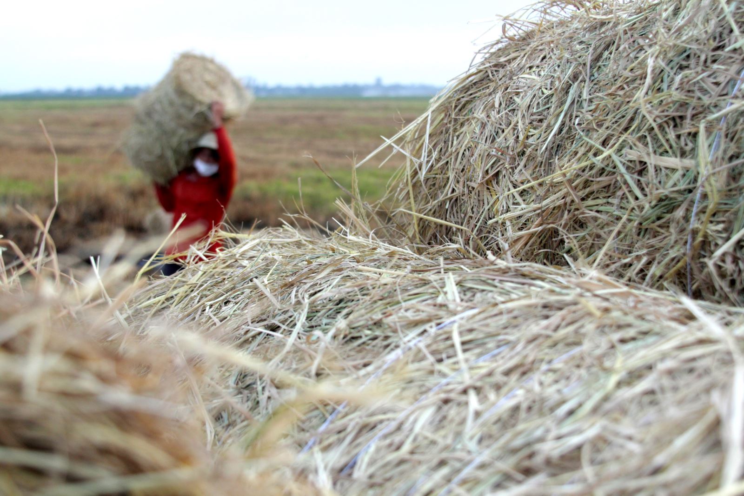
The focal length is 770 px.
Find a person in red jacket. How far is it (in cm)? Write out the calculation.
Pixel: (201, 189)
Endpoints: (173, 273), (222, 103)
Size in pixels = sqrt((222 - 173)^2 + (273 - 103)^2) = 177 px
Real size ≈ 102.0 cm
Depth = focal length * real size / size in pixels = 770 * 102.0 / 177 = 443.7 cm
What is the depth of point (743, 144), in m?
2.38
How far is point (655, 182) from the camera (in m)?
2.53
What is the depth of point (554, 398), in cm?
207.3
